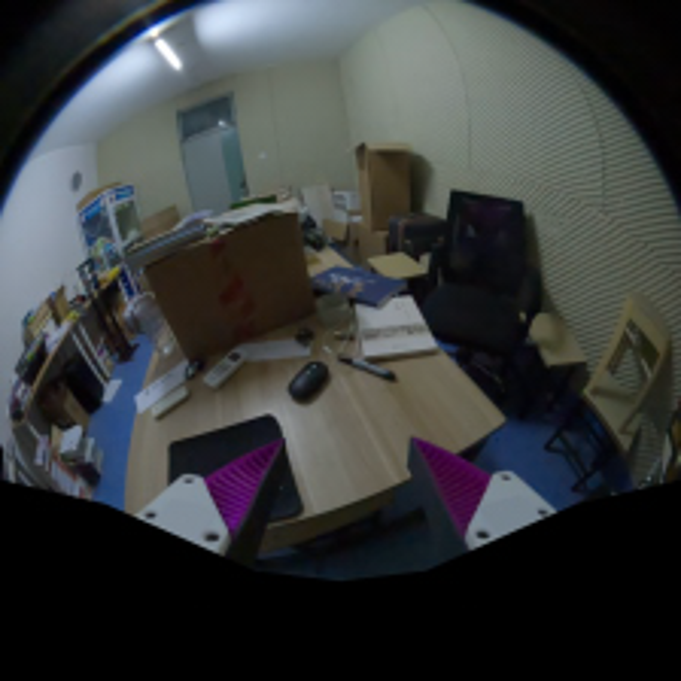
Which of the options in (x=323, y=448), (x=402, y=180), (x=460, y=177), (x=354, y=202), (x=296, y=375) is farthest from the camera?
(x=354, y=202)

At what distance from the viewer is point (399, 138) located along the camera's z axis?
200.5 centimetres

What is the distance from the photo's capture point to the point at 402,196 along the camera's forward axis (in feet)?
6.582

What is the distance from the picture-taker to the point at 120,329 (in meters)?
2.037

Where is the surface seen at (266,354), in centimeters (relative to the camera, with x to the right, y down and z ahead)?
(-19.2, 3.7, 66.4)

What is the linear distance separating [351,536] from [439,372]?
827 mm

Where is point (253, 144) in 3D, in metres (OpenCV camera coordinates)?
(-1.224, -2.743, 2.818)

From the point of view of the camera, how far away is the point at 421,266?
1717mm

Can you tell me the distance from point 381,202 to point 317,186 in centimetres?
169.0

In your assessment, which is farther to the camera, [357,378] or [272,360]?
[272,360]

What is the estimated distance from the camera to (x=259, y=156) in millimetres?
2959

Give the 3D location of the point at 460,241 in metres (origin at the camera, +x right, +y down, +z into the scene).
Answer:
(0.670, -0.550, 1.314)

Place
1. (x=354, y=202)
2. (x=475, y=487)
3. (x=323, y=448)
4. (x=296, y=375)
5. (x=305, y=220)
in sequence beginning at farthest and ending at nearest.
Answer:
(x=354, y=202), (x=305, y=220), (x=296, y=375), (x=323, y=448), (x=475, y=487)

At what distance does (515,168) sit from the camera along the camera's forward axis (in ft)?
3.313

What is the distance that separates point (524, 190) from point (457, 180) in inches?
25.47

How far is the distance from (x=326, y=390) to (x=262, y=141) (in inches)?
151.29

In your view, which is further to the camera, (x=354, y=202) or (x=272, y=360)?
(x=354, y=202)

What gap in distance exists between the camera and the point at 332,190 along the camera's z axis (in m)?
3.531

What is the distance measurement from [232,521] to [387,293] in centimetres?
75.0

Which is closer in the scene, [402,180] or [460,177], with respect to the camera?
[460,177]

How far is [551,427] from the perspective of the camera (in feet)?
3.378

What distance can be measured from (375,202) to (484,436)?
2.104 m

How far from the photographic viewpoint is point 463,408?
0.456 m
